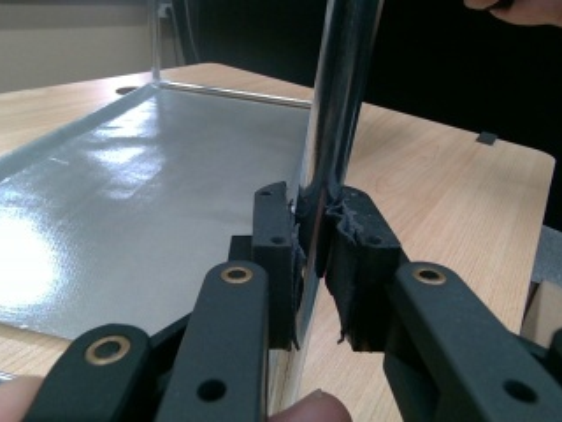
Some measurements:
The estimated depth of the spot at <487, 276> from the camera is 26.3 centimeters.
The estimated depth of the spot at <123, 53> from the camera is 173.2 centimeters.
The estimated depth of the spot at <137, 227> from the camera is 26.8 centimeters.
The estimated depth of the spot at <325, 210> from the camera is 9.3 centimeters.
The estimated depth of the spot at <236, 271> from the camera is 7.5 centimeters.
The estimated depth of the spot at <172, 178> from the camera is 33.4 centimeters.
